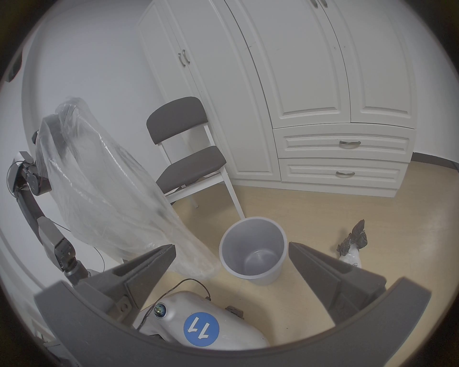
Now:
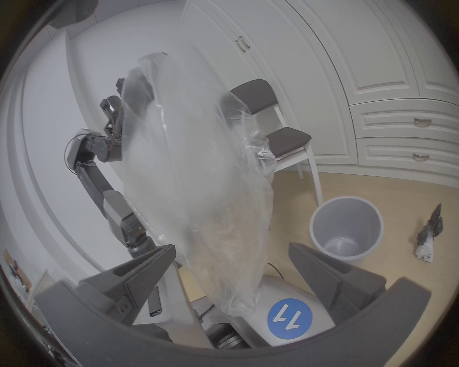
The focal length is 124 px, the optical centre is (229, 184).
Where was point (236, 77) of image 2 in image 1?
[174, 90]
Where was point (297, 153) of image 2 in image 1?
[212, 177]
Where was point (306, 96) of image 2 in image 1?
[234, 118]
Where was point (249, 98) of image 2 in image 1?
[179, 115]
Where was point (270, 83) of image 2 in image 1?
[202, 101]
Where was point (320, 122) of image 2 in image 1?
[245, 143]
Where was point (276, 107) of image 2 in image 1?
[205, 125]
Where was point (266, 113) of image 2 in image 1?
[198, 129]
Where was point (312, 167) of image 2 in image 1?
[229, 189]
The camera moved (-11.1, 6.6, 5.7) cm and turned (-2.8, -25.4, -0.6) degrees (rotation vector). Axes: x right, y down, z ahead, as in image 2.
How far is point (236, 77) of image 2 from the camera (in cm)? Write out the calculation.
In image 1: (174, 90)
Lens distortion: too large to triangulate
Estimated depth: about 76.5 cm
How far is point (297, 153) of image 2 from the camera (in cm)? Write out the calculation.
In image 1: (212, 177)
Lens distortion: too large to triangulate
Estimated depth: about 46.0 cm
